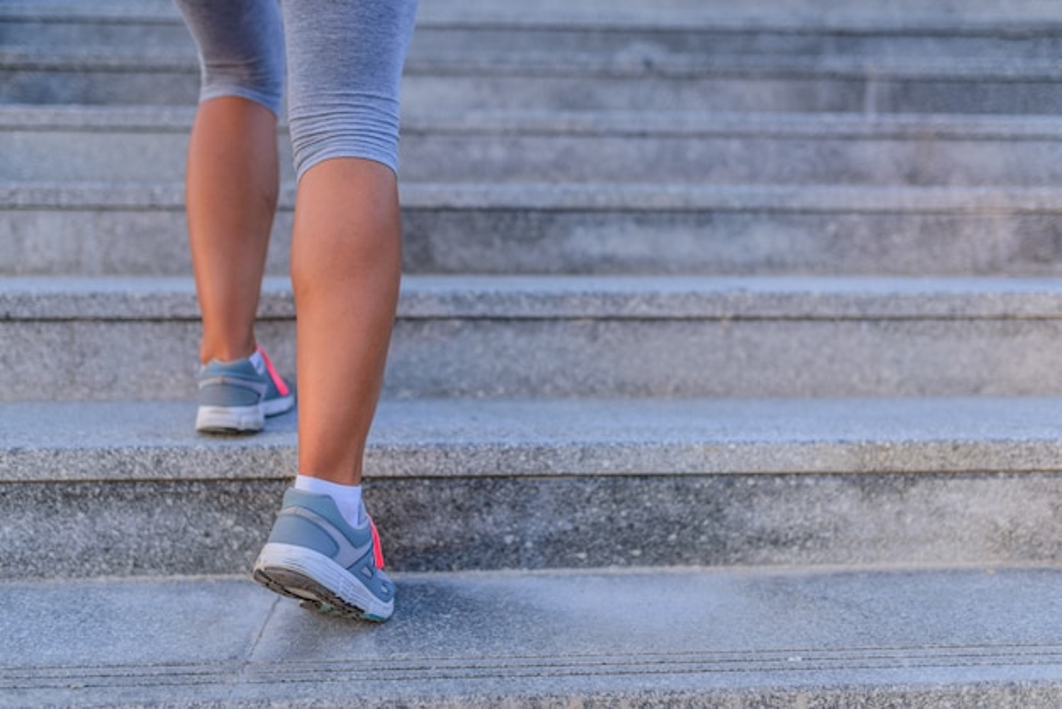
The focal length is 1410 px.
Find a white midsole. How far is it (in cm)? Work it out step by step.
Location: (323, 575)
Edges: (263, 547), (392, 609)
Apparent size = √((392 - 263)² + (609 - 547)²) = 143 px
True size ≈ 13.6 cm
Distance from the camera = focal length × true size / apparent size = 1410 × 13.6 / 143 = 134.1 cm
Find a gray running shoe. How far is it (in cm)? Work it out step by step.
Location: (326, 560)
Edges: (275, 523), (392, 611)
Apparent size = √((392 - 275)² + (611 - 523)²) = 146 px
True size ≈ 14.0 cm
Distance from the camera = focal length × true size / apparent size = 1410 × 14.0 / 146 = 135.2 cm
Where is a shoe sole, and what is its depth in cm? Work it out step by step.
Location: (318, 582)
Edges: (258, 557), (391, 614)
Apparent size = √((391 - 258)² + (614 - 557)²) = 145 px
True size ≈ 13.7 cm
Distance from the camera = focal length × true size / apparent size = 1410 × 13.7 / 145 = 133.2 cm
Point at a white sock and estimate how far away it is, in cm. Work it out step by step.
Location: (336, 494)
Edges: (296, 475), (360, 511)
Apparent size = √((360 - 296)² + (511 - 475)²) = 73 px
True size ≈ 7.2 cm
Distance from the camera = focal length × true size / apparent size = 1410 × 7.2 / 73 = 139.1 cm
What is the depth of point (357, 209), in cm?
135.8
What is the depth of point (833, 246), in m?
2.020
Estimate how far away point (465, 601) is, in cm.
149.4
